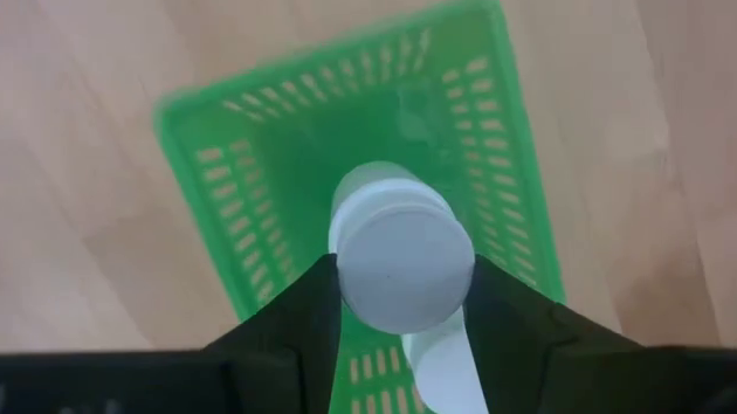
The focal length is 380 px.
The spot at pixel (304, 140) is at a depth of 18 centimeters.
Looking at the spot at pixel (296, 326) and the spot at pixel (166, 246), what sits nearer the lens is the spot at pixel (296, 326).
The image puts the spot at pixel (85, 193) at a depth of 19 centimeters.
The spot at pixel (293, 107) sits 17 centimeters from the camera.
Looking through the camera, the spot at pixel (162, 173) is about 18 centimeters away.
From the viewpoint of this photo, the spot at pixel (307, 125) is 17 centimeters away.
